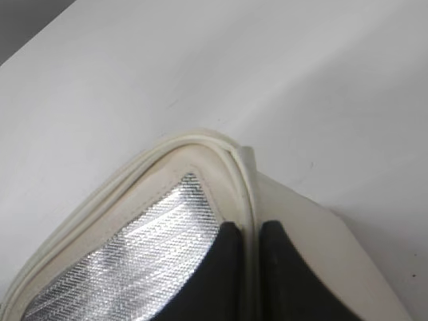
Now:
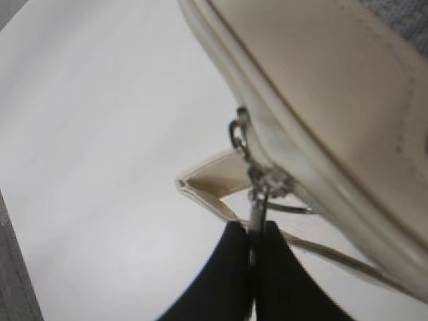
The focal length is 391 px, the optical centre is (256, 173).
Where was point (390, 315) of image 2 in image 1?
out of view
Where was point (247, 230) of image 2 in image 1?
on the gripper
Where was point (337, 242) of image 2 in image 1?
out of view
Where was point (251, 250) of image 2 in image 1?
on the gripper
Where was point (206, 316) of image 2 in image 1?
on the gripper
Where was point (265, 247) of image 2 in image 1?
on the gripper
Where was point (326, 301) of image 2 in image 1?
on the gripper
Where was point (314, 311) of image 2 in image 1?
on the gripper
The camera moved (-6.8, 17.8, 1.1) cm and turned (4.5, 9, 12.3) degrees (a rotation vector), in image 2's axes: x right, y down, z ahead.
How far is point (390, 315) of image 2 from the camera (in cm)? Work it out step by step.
Match in image 1: out of view, so can't triangulate
Estimated depth ~ 18.3 cm
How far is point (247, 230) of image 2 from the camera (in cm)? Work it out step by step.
Match in image 1: it moves with the camera, so can't triangulate
Estimated depth ~ 11.0 cm
